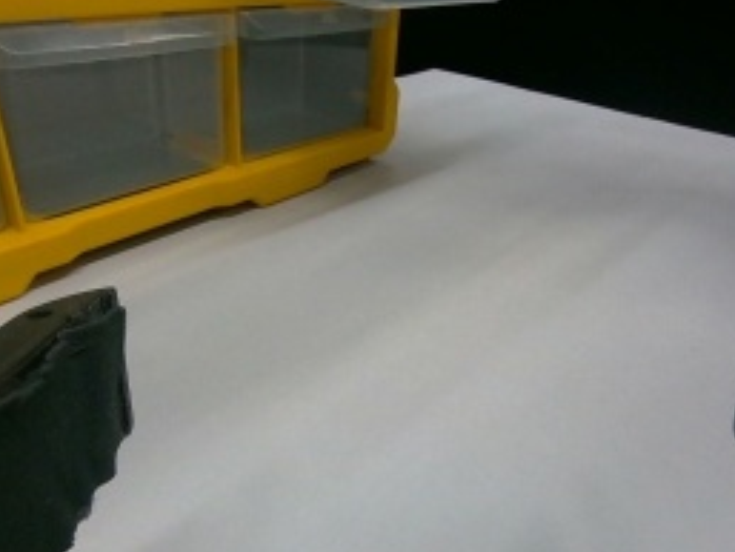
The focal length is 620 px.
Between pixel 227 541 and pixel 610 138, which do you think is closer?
pixel 227 541

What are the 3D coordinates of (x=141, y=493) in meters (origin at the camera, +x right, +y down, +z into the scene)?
(-0.066, 0.064, 0.181)

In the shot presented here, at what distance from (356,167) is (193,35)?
0.165 metres

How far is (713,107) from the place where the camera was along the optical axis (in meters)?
0.601

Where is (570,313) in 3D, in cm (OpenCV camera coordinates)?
(9.4, 1.7, 28.6)

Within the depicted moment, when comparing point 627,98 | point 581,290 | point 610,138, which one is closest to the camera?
point 581,290

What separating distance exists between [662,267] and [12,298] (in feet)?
1.045

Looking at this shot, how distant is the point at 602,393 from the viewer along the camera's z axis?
0.236m

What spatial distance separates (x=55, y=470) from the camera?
0.074m

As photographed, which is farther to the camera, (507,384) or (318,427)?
(507,384)

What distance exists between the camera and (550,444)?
0.210 meters

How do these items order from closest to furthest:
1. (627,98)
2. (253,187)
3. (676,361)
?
(676,361)
(253,187)
(627,98)

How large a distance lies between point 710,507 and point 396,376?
0.369 feet

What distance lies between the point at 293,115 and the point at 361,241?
9.6 cm

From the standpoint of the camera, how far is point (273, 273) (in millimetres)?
300

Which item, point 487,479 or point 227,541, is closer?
point 227,541

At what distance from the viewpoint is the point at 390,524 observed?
6.98 inches

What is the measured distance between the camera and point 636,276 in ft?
1.057

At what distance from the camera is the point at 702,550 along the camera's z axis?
177 millimetres

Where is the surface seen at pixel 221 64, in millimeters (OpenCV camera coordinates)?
(-74, -108, 319)

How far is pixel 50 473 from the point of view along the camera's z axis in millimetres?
73

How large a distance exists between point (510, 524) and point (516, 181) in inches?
11.48
